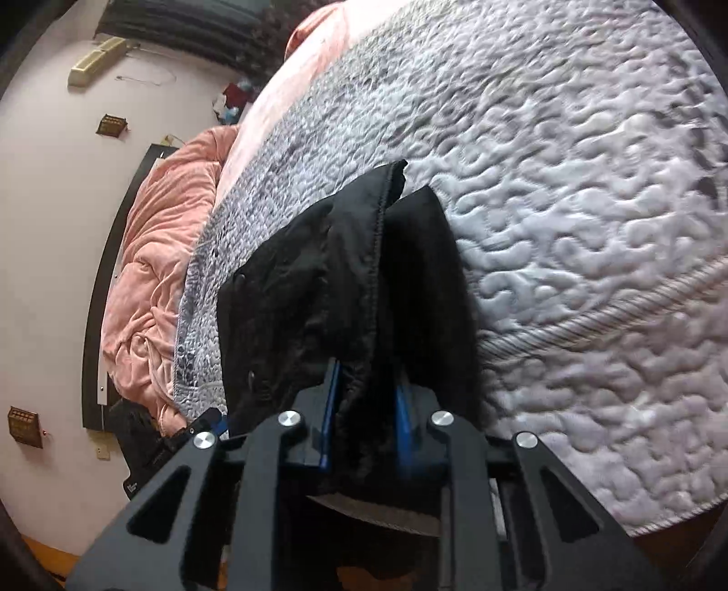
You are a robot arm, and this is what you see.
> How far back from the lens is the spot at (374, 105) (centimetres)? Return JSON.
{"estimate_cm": 29.7}
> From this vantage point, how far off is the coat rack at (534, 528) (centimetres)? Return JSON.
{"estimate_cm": null}
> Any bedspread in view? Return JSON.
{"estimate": true}
